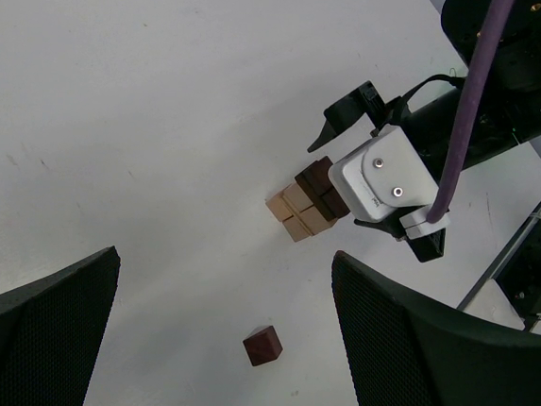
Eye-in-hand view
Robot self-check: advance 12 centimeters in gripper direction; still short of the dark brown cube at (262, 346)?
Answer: Nope
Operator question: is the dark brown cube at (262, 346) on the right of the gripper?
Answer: Yep
